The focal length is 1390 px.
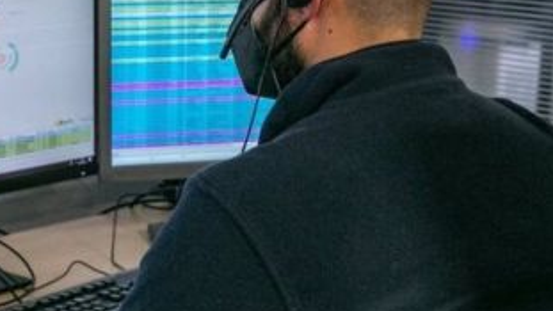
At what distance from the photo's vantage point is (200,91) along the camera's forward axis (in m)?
2.38

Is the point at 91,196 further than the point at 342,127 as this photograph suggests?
Yes

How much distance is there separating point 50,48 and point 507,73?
32.2 inches

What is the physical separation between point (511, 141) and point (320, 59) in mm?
237

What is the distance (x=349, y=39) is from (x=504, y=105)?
0.17m

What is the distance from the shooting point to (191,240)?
1.24 m

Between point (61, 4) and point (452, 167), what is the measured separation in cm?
103

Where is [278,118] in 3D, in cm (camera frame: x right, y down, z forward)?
(0, -4, 139)

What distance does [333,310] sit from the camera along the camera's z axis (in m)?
1.24

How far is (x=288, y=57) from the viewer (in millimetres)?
1514

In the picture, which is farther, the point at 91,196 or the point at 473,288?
the point at 91,196

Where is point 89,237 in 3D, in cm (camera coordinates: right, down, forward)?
(-32, 14, 237)

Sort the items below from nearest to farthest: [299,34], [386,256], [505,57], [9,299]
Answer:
[386,256] < [299,34] < [9,299] < [505,57]

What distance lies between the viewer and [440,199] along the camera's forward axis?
1287 mm

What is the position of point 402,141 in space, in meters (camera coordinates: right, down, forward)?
(0.12, -0.01, 1.29)

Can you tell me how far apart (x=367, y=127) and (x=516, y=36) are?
122 centimetres

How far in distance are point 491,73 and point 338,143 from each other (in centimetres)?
128

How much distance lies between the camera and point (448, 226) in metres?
1.28

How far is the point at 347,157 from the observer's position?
127 centimetres

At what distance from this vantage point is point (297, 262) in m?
1.23

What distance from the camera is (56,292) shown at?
2037mm

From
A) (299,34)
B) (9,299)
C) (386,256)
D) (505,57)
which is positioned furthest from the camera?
(505,57)
